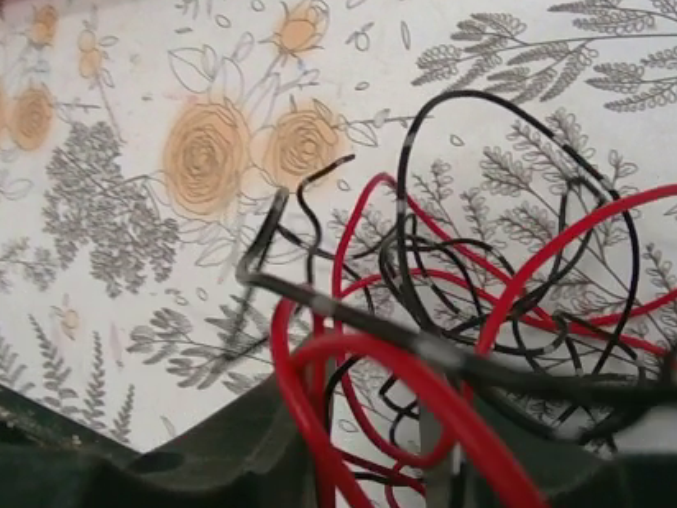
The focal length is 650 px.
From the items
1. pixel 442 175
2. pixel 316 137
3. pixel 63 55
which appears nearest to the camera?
pixel 442 175

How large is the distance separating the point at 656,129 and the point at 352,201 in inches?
3.33

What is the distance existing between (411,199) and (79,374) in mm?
156

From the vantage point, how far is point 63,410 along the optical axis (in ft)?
0.86

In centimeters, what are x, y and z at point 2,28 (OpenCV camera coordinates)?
(-15.1, -10.1, 30.0)

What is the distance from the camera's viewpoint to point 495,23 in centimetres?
16.9

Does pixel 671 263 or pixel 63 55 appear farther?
pixel 63 55

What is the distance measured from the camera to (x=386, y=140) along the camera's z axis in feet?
0.61

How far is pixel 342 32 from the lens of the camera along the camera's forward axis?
19.6cm

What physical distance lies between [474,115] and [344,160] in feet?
0.14

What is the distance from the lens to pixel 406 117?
7.18 inches

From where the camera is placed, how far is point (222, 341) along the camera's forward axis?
21.7 centimetres

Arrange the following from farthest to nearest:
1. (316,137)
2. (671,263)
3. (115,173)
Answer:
(115,173) > (316,137) > (671,263)

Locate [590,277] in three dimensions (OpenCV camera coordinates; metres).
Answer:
(0.061, 0.006, 0.152)

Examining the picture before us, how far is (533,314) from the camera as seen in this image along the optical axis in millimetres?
159

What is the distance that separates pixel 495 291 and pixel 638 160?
0.155 feet

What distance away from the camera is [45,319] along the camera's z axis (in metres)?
0.27

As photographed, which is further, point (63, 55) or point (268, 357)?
point (63, 55)

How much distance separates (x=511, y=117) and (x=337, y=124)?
0.179 feet

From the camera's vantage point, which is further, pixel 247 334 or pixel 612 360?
pixel 247 334

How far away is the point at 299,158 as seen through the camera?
0.666 feet

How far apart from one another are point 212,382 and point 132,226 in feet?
0.23

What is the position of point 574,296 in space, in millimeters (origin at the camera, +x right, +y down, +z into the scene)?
(58, 10, 154)
